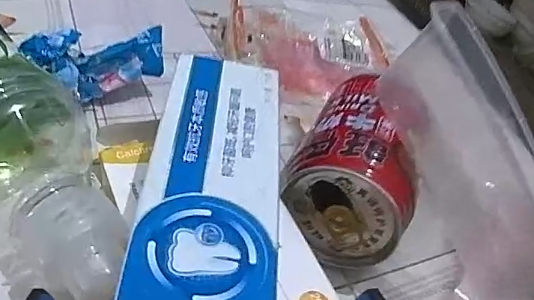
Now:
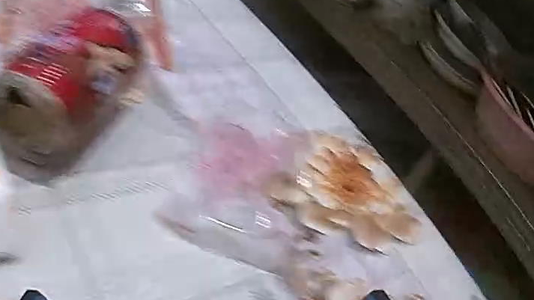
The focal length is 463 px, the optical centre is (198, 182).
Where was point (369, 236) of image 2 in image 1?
out of view
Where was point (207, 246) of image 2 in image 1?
out of view
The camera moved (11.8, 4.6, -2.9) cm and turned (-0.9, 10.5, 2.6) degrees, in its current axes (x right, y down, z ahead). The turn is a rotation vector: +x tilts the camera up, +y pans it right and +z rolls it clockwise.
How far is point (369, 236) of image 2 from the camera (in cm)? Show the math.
Match in image 1: out of view, so can't triangulate
Estimated depth ≈ 29.4 cm
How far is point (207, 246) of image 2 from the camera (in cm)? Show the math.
Match in image 1: out of view, so can't triangulate
Estimated depth ≈ 25.4 cm
